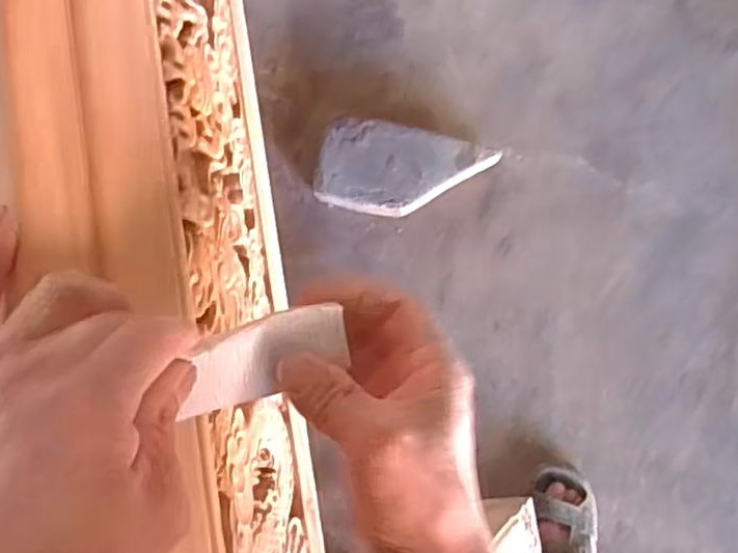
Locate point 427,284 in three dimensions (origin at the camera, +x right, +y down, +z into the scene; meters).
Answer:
(0.098, 0.014, 1.187)

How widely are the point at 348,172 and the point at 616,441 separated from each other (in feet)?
2.026

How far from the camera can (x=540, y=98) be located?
47.58 inches

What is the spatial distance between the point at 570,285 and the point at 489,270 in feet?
0.473

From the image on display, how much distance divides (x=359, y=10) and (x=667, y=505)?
0.987 meters

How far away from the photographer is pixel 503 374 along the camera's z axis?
3.714 ft

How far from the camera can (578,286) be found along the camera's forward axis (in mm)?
1209

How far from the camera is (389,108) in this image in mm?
1227

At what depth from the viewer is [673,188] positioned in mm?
1190

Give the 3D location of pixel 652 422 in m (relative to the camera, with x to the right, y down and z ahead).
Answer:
(0.457, 0.236, 1.128)

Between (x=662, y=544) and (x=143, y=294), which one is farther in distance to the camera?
(x=662, y=544)

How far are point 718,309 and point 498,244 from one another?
373mm

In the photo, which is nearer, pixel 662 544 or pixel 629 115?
pixel 662 544

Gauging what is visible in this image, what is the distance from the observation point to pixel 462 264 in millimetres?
1191

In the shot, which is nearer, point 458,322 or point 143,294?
point 143,294

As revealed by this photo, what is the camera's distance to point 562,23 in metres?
1.188

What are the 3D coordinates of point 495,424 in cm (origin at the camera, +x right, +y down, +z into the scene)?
(20.8, 24.4, 115.6)

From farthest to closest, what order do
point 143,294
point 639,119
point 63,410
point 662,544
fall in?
1. point 639,119
2. point 662,544
3. point 143,294
4. point 63,410

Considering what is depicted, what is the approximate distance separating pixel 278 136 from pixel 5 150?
92.4 centimetres

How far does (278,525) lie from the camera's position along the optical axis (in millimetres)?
433

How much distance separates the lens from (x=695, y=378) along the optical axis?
1.123 meters

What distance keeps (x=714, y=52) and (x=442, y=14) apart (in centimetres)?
46.8

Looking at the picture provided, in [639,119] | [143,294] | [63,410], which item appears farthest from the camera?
[639,119]
